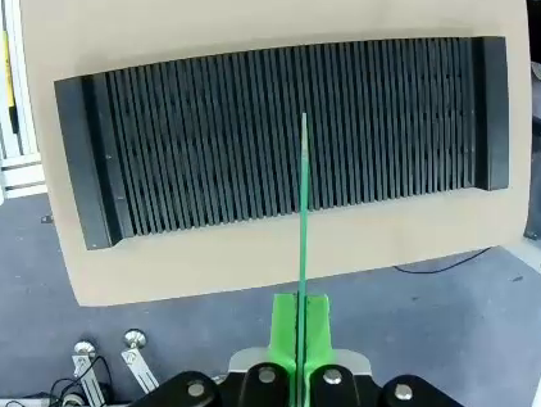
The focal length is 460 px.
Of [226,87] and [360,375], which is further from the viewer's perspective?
[226,87]

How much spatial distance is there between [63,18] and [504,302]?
6.021ft

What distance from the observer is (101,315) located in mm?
1514

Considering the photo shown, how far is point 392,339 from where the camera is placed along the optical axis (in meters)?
1.68

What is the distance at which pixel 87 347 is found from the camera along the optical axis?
4.858 feet

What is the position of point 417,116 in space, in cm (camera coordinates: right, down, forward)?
(16.2, -9.6, 48.3)

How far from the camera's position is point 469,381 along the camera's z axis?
5.925 feet

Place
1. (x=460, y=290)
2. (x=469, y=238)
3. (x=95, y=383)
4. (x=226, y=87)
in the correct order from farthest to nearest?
1. (x=460, y=290)
2. (x=95, y=383)
3. (x=469, y=238)
4. (x=226, y=87)

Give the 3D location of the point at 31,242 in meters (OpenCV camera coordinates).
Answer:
(-0.816, 0.132, 1.419)

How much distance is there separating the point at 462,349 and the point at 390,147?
1570 mm

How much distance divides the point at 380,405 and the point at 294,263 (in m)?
0.43

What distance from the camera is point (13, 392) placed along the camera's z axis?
1.56 metres

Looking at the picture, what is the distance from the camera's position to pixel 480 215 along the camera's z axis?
55.3 cm

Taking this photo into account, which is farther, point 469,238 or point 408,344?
point 408,344

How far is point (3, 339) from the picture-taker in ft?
4.92

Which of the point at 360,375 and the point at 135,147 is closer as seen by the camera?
the point at 360,375

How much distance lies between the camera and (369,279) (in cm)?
159.0

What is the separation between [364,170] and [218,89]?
0.590ft

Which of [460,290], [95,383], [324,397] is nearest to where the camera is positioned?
[324,397]

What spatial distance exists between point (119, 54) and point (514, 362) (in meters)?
2.07

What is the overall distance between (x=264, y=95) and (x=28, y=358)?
1.58 meters

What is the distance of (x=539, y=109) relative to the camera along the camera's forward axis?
4.832ft

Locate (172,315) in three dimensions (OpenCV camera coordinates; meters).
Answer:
(-0.343, 0.388, 1.545)
